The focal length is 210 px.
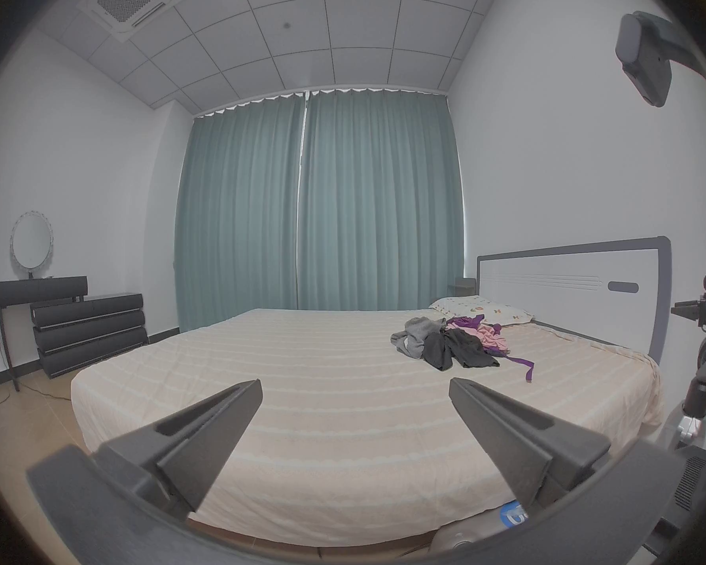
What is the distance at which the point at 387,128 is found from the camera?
1892 mm

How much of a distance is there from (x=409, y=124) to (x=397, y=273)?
1675mm

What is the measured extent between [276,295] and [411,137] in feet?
7.226

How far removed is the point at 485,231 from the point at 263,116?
2.709 meters

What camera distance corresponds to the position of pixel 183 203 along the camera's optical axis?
197.9 cm

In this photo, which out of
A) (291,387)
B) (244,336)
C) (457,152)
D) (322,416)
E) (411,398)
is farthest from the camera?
(457,152)

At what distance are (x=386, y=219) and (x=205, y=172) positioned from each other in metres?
2.207

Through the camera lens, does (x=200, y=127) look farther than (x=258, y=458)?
Yes

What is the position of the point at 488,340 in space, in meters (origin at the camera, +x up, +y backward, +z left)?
(-0.238, -0.734, -0.559)

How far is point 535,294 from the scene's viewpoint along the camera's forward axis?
0.965 m

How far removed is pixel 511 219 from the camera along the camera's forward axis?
1197mm

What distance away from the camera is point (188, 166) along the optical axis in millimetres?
1961

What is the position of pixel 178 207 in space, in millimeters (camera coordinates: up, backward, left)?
(936, -1983, 2162)

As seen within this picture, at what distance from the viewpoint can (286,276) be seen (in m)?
1.979

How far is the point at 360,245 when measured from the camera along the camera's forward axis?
1.958 metres

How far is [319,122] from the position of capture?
6.233ft

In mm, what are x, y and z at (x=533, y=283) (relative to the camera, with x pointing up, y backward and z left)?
(-1, -988, -1095)

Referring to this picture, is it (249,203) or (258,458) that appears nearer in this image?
(258,458)

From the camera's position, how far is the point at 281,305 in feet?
6.531

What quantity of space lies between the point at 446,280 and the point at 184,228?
304.2 centimetres

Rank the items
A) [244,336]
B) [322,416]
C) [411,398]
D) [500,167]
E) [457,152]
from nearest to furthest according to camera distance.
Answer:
[322,416], [411,398], [244,336], [500,167], [457,152]

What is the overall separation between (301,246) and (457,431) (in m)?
1.906

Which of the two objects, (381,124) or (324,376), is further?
(381,124)
